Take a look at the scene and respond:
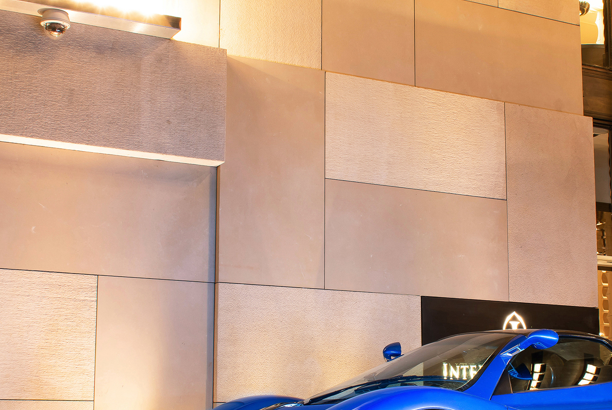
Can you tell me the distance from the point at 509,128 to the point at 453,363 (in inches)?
157

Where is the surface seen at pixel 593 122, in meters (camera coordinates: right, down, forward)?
(2.73, -0.79, 8.85)

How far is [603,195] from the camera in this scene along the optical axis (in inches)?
355

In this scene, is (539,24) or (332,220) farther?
(539,24)

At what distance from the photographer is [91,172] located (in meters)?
6.66

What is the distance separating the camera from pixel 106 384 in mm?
6427

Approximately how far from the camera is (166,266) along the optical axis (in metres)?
6.74

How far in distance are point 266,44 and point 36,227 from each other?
221cm

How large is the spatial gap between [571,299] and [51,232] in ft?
14.2

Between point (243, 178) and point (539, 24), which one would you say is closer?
point (243, 178)

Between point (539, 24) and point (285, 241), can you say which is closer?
point (285, 241)

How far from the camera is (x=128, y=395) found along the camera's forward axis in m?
6.48

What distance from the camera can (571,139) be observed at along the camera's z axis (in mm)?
8403

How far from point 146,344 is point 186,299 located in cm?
42

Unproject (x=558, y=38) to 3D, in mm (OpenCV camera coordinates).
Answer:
(2316, -1530, 8581)

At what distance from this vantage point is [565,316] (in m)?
7.95

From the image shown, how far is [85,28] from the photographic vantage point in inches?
263

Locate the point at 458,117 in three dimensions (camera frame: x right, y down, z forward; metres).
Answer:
(1.28, -0.73, 7.89)

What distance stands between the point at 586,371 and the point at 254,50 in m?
3.86

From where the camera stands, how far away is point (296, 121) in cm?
728

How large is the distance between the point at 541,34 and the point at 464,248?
223cm
